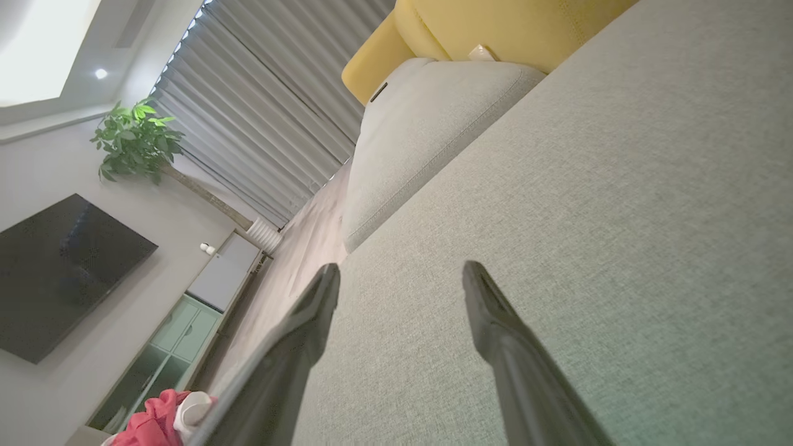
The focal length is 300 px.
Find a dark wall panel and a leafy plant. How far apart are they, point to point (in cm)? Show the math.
Dark wall panel: pixel (61, 266), depth: about 197.9 cm
Leafy plant: pixel (133, 139), depth: about 276.5 cm
Gap across the image: about 115.6 cm
Depth gap = 276.5 - 197.9 = 78.6 cm
Total distance = sqrt(gap across the image^2 + depth gap^2) = sqrt(115.6^2 + 78.6^2) = 139.8 cm
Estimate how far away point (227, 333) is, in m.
2.659
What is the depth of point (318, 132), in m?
3.707
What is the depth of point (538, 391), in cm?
6.2
